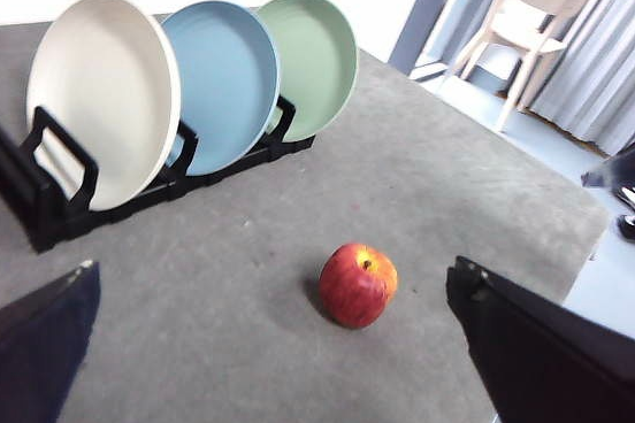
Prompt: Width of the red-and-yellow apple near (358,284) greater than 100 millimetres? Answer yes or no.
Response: No.

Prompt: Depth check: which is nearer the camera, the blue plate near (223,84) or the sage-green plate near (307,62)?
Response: blue plate

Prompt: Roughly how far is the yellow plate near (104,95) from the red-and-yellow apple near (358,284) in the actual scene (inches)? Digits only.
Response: 12.3

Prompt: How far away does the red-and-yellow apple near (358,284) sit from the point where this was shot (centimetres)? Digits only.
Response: 47.5

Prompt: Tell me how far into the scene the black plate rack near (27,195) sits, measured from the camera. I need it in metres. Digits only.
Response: 0.465

